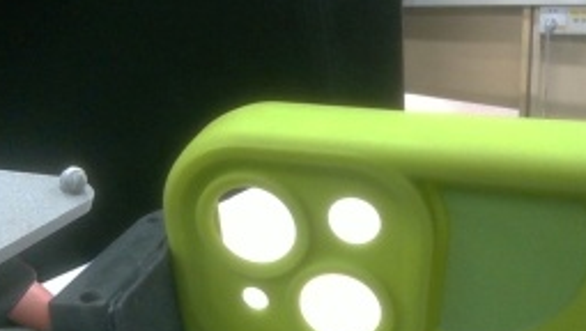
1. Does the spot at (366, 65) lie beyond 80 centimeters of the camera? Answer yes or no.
Yes.
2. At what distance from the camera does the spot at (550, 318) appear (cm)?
7.1 centimeters.
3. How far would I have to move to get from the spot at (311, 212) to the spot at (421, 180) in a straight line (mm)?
18 millimeters.
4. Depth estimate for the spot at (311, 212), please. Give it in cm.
7.6 centimeters.
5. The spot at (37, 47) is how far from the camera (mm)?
1093 millimeters.
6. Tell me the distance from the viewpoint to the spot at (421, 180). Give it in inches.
2.8 inches.
